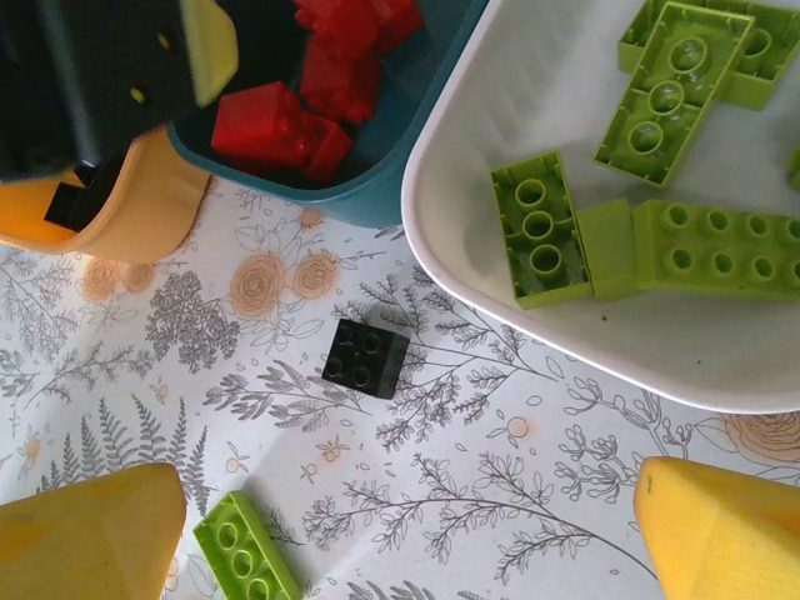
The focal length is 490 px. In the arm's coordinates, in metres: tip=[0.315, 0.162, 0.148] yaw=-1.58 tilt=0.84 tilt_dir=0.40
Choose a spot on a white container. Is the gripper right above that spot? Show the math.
White container: at (538, 86)
Going straight down, the gripper lands at: (533, 467)
Offset right in the image ~ 0.023 m
Offset up in the image ~ 0.177 m
Image right, in the arm's axes = (cos(yaw), sin(yaw)) = (cos(-1.58), sin(-1.58)) = (-0.009, -1.000)
Image up, in the arm's axes = (-sin(yaw), cos(yaw)) = (1.000, -0.009)
Move = offset right * image right + offset up * image up = 0.023 * (-0.009, -1.000) + 0.177 * (1.000, -0.009) = (0.177, -0.025) m
Target = tip + move = (0.315, 0.162) + (0.177, -0.025) = (0.492, 0.137) m
Length of the move = sqrt(0.177**2 + (-0.025)**2) = 0.179 m
Lined up (within 0.02 m)? 0.179 >= 0.02, so no
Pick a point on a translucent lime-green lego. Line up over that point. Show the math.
Translucent lime-green lego: at (251, 571)
Going straight down, the gripper lands at: (533, 467)
Offset right in the image ~ -0.139 m
Offset up in the image ~ -0.047 m
Image right, in the arm's axes = (cos(yaw), sin(yaw)) = (cos(-1.58), sin(-1.58)) = (-0.009, -1.000)
Image up, in the arm's axes = (-sin(yaw), cos(yaw)) = (1.000, -0.009)
Move = offset right * image right + offset up * image up = -0.139 * (-0.009, -1.000) + (-0.047) * (1.000, -0.009) = (-0.046, 0.139) m
Target = tip + move = (0.315, 0.162) + (-0.046, 0.139) = (0.269, 0.301) m
Length of the move = sqrt((-0.046)**2 + 0.139**2) = 0.146 m
Lined up already (within 0.02 m)? 0.146 >= 0.02, so no
